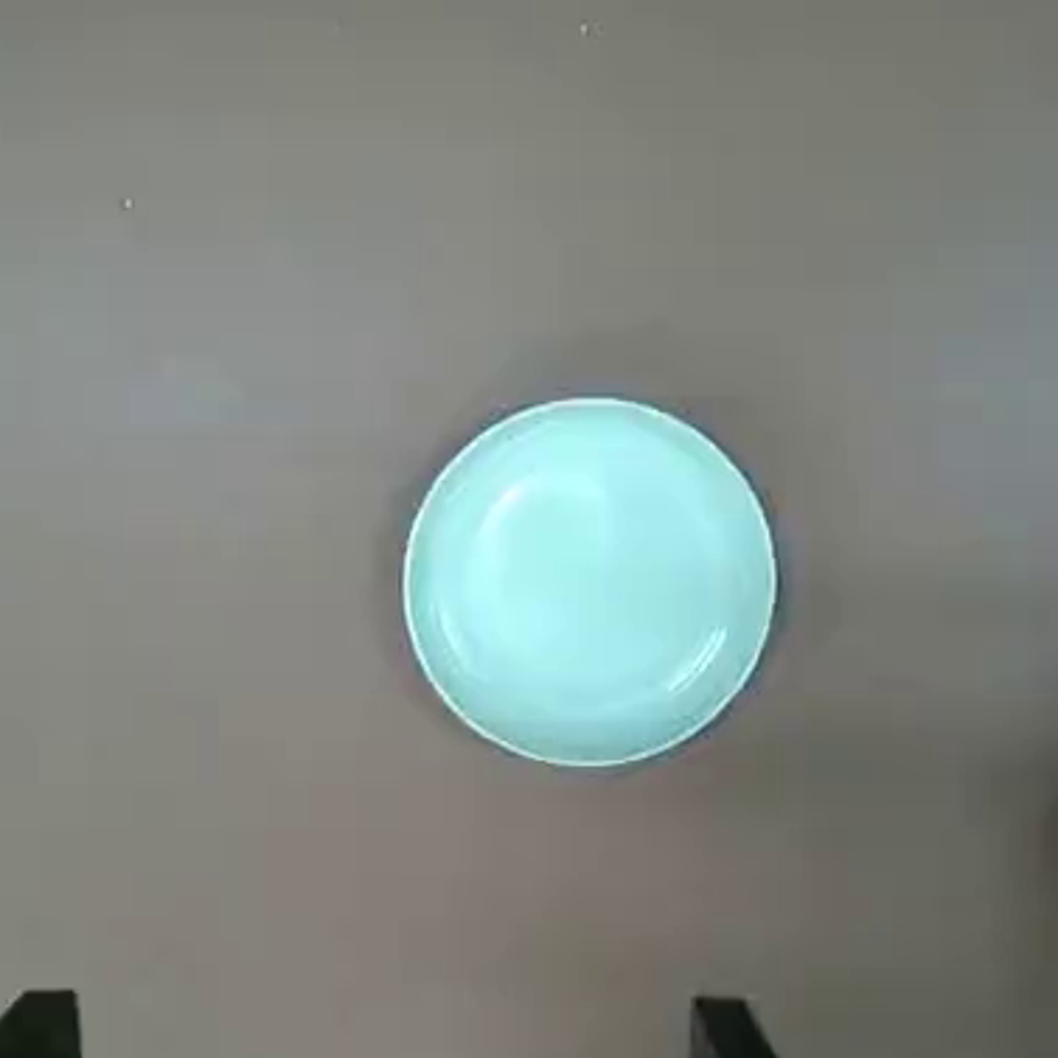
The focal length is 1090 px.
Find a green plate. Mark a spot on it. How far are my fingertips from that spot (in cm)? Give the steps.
Where the fingertips would meet: at (390, 1017), depth ≈ 15.6 cm
Green plate: at (590, 579), depth ≈ 60.8 cm
Ahead = object depth − fingertip depth = 60.8 − 15.6 = 45.2 cm
Right of the fingertips ≈ 8.8 cm
Down from the fingertips ≈ -9.8 cm
Distance = √(ahead² + right² + down²) = √(45.2² + 8.8² + (-9.8)²) = 47.1 cm
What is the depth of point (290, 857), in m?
0.656
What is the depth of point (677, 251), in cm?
58.3
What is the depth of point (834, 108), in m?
0.566
